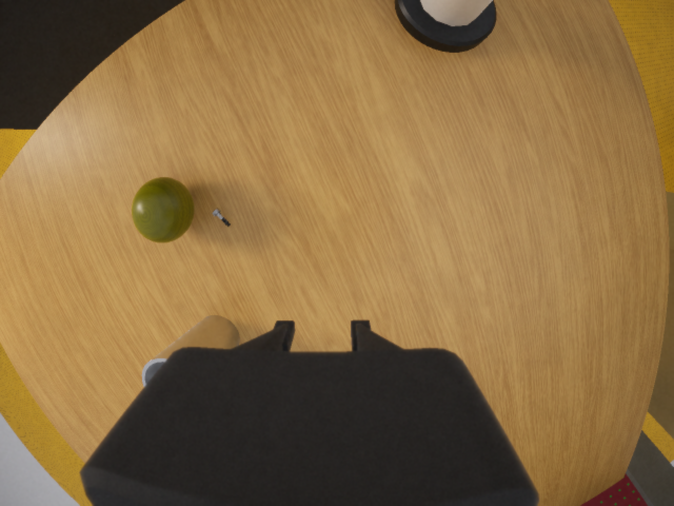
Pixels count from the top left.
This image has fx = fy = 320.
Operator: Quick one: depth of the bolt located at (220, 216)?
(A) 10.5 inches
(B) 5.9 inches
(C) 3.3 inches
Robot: A
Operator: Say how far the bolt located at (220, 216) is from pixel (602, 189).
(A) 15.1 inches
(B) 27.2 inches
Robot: A
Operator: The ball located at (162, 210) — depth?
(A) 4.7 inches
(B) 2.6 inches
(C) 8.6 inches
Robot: C
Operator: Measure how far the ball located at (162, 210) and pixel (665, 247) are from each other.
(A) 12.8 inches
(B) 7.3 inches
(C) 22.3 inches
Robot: C
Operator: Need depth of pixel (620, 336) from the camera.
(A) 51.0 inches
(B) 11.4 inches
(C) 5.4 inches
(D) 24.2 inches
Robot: B
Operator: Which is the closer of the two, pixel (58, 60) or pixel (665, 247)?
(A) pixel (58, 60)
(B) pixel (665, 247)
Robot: B
